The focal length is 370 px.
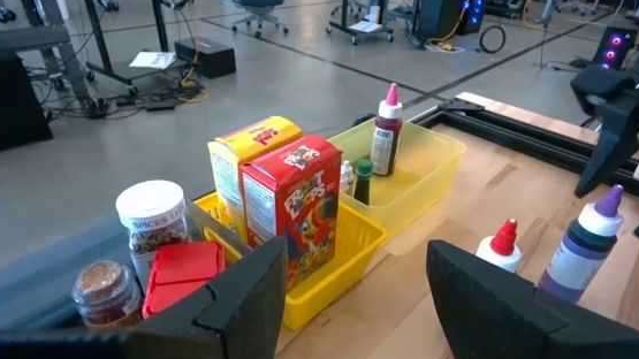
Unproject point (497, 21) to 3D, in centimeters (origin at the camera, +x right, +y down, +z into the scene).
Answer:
(248.1, -220.0, 516.5)

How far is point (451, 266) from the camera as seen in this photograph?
88 millimetres

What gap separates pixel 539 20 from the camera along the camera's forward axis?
533.4 centimetres

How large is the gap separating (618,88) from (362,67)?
3.372 meters

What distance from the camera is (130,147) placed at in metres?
2.205

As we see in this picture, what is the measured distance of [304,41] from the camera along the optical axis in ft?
13.570

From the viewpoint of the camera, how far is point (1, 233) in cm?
159.4

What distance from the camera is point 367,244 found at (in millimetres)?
334

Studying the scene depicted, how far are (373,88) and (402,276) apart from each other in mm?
2927

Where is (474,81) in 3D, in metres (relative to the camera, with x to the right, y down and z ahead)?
(1.388, -0.878, 3.320)

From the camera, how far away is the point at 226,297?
2.70 inches

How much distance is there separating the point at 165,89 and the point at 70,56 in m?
0.656

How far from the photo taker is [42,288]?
0.299m

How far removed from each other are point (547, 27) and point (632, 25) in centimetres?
206.9

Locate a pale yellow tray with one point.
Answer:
(425, 167)

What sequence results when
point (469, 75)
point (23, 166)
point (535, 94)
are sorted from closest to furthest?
point (23, 166)
point (535, 94)
point (469, 75)

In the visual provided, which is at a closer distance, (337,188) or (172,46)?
(337,188)

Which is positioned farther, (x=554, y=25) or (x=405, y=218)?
(x=554, y=25)
